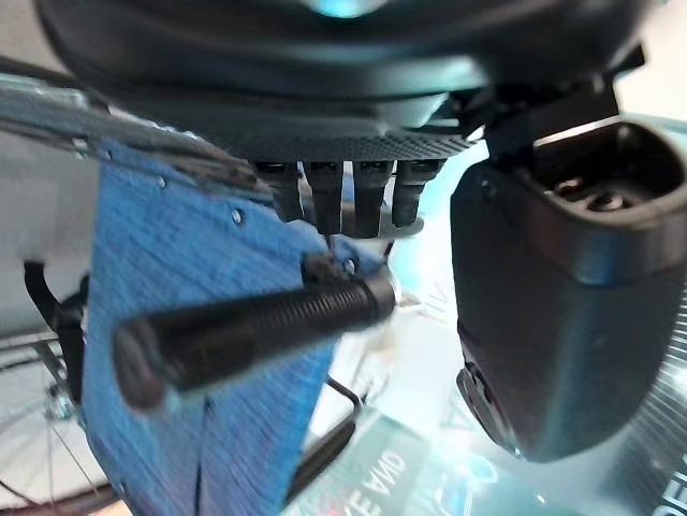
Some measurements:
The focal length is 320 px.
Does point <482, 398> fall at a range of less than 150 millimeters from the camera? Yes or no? yes
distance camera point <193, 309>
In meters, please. Around 0.105 meters.
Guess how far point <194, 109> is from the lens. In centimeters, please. The camera is 5.5 centimeters from point <194, 109>.
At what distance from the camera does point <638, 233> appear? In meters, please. About 0.044 meters.
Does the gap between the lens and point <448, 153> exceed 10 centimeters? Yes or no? no
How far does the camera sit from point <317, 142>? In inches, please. Somewhere near 2.7 inches.
